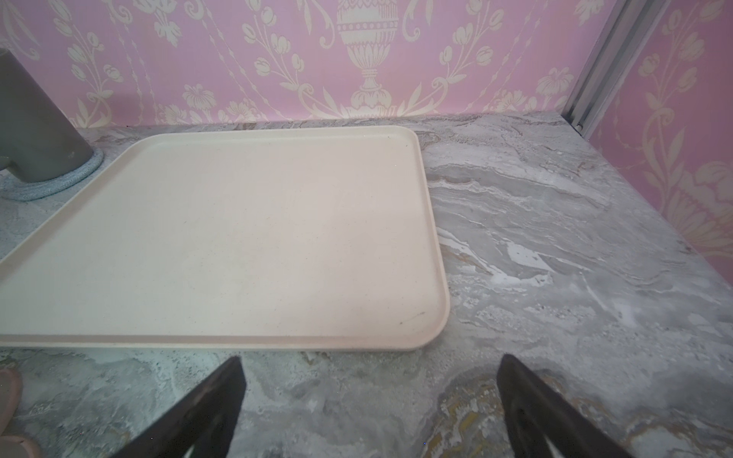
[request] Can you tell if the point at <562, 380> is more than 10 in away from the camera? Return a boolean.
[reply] False
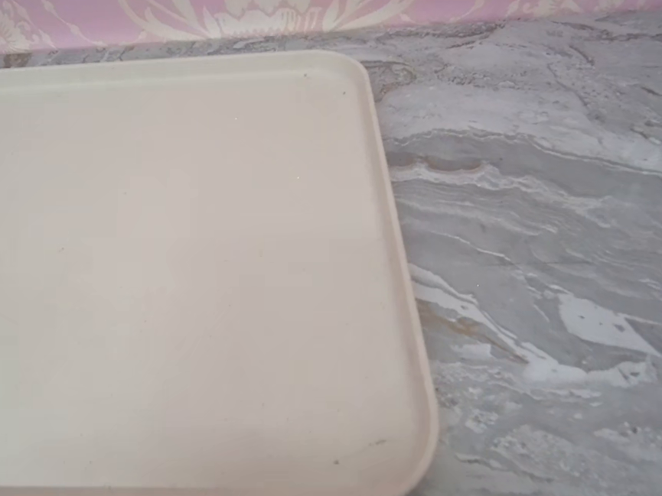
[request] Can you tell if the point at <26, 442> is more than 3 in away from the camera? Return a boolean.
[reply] True
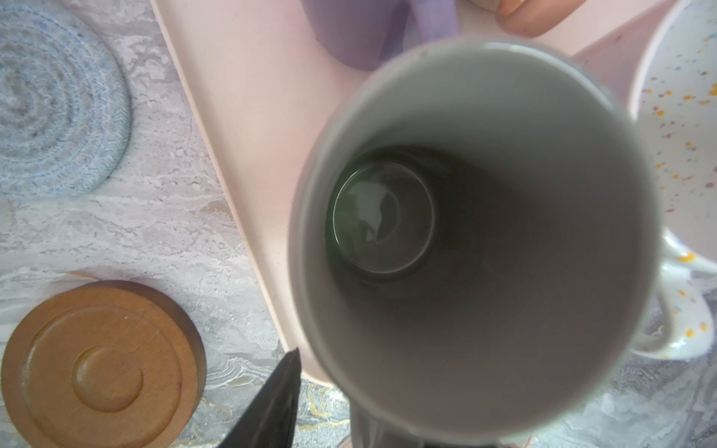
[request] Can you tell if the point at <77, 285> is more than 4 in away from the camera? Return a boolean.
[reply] True
